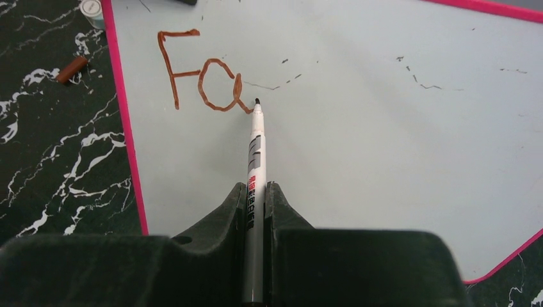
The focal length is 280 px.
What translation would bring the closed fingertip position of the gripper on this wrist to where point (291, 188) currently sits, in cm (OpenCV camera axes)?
(2.6, 1.1, 10.3)

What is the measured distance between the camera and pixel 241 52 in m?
0.180

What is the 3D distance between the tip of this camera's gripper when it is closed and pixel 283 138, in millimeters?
79

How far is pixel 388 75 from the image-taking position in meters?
0.190

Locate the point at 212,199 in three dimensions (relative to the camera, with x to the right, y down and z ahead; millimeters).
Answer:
(-56, 41, 265)

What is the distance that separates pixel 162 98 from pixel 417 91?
18.2 centimetres

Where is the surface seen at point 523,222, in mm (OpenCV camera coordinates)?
(262, 69, 285)

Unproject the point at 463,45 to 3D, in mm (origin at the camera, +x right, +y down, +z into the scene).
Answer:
(125, -72, 178)

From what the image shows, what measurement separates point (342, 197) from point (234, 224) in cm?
18.7

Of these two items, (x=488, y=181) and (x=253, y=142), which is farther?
(x=488, y=181)

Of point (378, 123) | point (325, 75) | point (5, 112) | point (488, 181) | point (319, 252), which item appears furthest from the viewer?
point (5, 112)

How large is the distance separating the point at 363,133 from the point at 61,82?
368 millimetres

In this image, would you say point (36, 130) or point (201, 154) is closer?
point (201, 154)

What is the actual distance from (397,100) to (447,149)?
2.71 inches

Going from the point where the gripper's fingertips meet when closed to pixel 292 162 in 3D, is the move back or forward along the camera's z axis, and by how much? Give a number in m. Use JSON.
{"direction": "forward", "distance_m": 0.085}

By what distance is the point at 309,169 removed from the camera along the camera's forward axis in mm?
239

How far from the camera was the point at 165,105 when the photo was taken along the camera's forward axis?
0.666 ft

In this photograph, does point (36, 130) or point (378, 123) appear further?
point (36, 130)

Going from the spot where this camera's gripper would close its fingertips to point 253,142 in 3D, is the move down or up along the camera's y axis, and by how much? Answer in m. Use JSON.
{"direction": "up", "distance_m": 0.025}

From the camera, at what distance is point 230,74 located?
189 mm

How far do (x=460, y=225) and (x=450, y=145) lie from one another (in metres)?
0.113

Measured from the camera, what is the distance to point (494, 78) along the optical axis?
19.2 cm

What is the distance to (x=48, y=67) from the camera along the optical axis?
1.150ft

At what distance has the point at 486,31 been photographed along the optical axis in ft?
0.569

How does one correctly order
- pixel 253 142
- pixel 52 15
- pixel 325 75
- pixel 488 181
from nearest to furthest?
pixel 253 142 → pixel 325 75 → pixel 488 181 → pixel 52 15

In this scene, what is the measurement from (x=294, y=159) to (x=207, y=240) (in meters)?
0.165

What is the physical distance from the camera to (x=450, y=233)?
294mm
